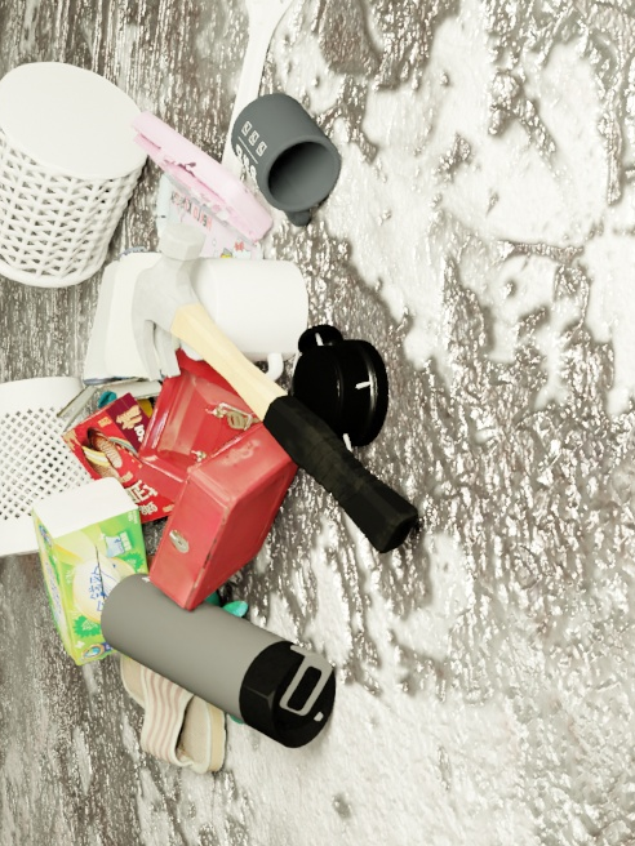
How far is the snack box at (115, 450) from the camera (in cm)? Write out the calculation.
Opposite edges: (98, 410), (169, 513)
Real size: about 13.9 cm
Size in the image = sqrt((169 - 98)^2 + (513 - 410)^2) = 125 px
Focal length: about 1180 px
Distance = focal length * real size / size in the image = 1180 * 13.9 / 125 = 131.2 cm
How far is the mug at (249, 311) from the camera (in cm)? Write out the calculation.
Opposite edges: (270, 259), (270, 379)
Real size: about 10.8 cm
Size in the image = 379 - 259 = 120 px
Distance = focal length * real size / size in the image = 1180 * 10.8 / 120 = 106.2 cm
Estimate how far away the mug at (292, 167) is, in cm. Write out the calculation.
Opposite edges: (245, 106), (325, 202)
Real size: about 10.8 cm
Size in the image = sqrt((325 - 245)^2 + (202 - 106)^2) = 125 px
Distance = focal length * real size / size in the image = 1180 * 10.8 / 125 = 102.0 cm
